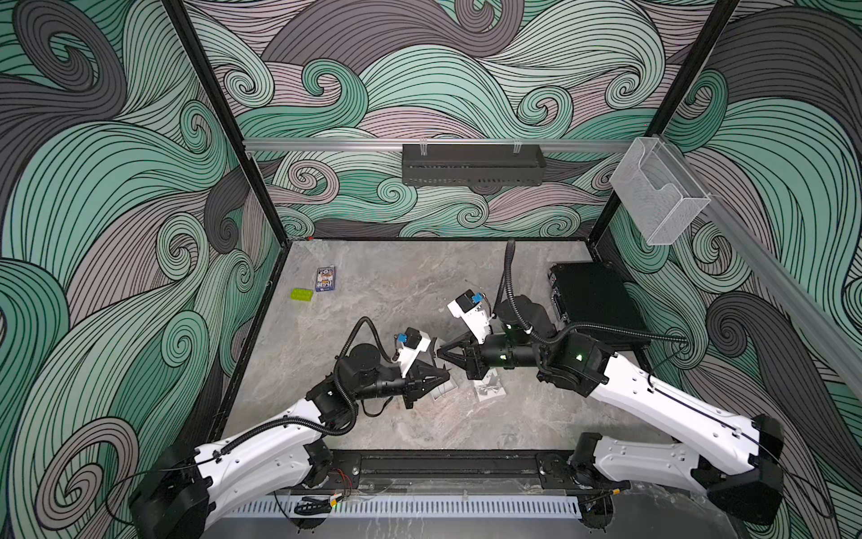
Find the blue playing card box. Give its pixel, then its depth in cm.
(325, 275), 110.5 cm
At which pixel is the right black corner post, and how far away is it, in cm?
(602, 220), 118.8 cm
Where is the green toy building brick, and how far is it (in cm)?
(296, 294), 105.4 cm
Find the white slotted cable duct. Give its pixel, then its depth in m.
(271, 506), 0.709 m
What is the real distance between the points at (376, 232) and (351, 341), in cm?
71.5
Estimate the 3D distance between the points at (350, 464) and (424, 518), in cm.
19.6
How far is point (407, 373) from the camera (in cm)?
64.1
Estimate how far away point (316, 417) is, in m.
0.550
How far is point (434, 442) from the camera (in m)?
0.794
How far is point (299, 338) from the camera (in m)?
0.970
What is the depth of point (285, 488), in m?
0.605
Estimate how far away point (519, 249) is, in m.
1.216
